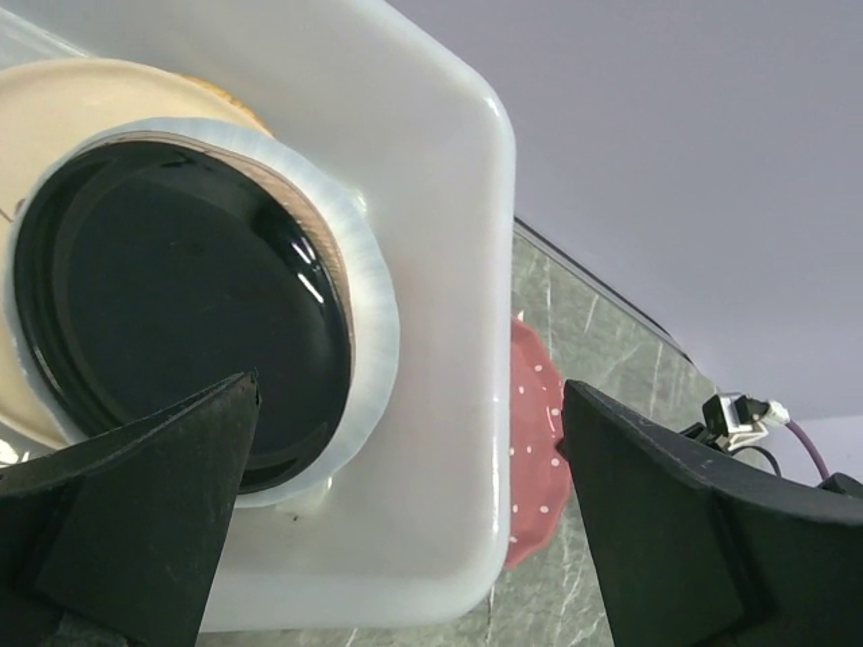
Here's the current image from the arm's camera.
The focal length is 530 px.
(1) The dark glossy plate seen at [166, 279] is fixed in place; which horizontal direction should the pink white-dotted plate seen at [541, 484] be shifted to reach it?
Solution: left
(2) Thinking about the pink white-dotted plate seen at [541, 484], would the dark glossy plate seen at [166, 279] need to go farther away from the camera or closer to the camera to end up in the same spot?
Solution: farther
(3) The direction from the pink white-dotted plate seen at [541, 484] to the dark glossy plate seen at [166, 279] in the image: down or up?
Solution: up
